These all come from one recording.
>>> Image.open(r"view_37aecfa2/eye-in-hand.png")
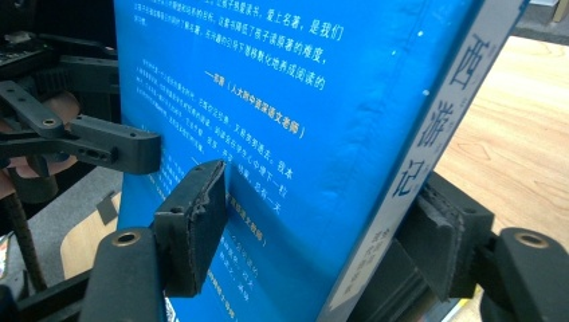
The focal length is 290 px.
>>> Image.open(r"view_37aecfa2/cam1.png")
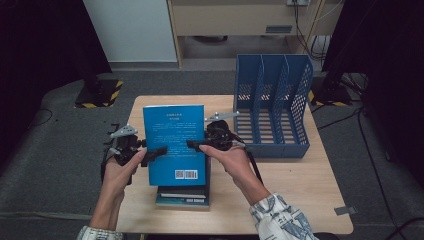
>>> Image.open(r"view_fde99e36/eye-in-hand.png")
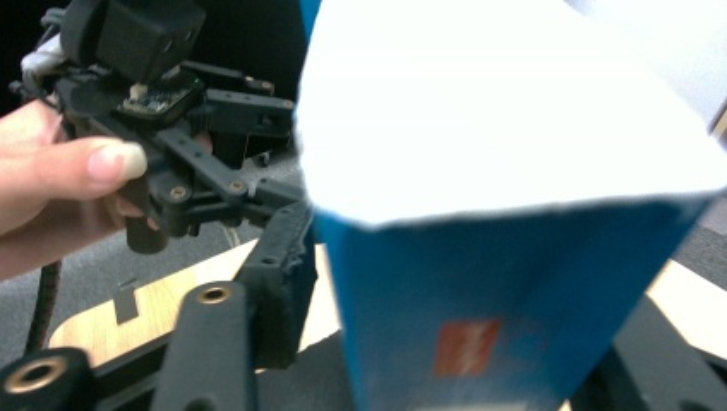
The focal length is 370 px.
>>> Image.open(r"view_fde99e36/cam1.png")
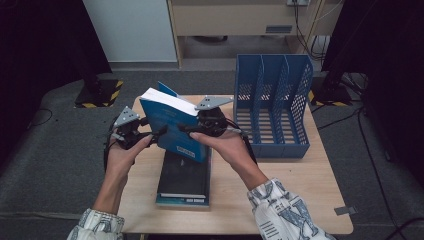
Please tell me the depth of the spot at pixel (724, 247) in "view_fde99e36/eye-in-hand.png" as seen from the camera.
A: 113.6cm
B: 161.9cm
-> A
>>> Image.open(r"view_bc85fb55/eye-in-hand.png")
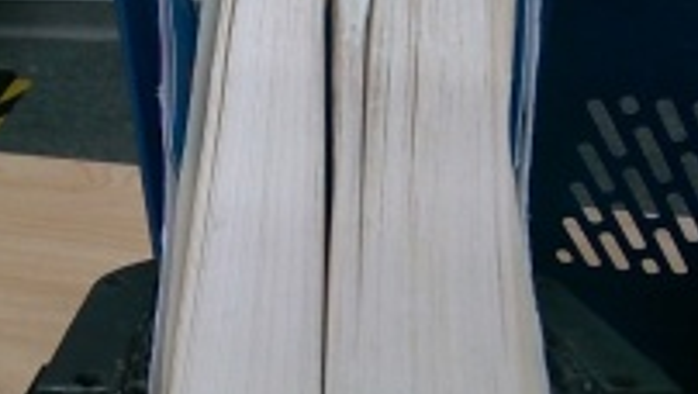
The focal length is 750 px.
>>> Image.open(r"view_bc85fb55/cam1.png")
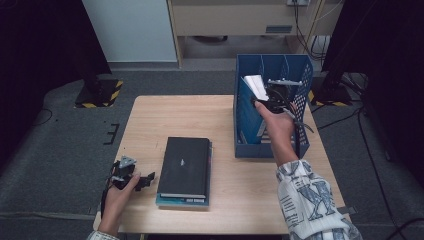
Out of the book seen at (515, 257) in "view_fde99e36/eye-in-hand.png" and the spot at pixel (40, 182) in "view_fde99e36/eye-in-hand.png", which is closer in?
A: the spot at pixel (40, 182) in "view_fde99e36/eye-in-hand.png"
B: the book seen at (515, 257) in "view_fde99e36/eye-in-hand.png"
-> B
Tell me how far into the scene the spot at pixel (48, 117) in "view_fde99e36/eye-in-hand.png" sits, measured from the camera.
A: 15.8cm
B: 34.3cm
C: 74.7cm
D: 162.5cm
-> A
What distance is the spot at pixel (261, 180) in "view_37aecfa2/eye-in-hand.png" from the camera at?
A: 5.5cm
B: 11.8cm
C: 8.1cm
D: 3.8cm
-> C
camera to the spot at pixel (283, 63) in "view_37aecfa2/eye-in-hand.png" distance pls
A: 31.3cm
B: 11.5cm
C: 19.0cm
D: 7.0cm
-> D
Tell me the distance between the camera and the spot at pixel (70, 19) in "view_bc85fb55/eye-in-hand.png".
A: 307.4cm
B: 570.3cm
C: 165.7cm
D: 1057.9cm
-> C
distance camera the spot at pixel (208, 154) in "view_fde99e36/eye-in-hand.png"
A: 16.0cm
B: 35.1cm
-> A
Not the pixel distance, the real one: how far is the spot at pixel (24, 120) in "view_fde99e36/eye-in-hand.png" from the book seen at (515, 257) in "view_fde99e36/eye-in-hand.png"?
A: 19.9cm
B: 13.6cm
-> A
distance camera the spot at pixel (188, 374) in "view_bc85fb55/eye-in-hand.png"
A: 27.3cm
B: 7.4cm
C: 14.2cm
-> B
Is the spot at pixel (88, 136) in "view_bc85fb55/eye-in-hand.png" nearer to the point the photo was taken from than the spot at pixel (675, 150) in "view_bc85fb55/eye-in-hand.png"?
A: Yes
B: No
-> B
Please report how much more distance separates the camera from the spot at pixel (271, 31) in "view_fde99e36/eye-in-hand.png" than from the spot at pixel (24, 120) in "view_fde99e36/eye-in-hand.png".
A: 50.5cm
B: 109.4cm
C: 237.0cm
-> B
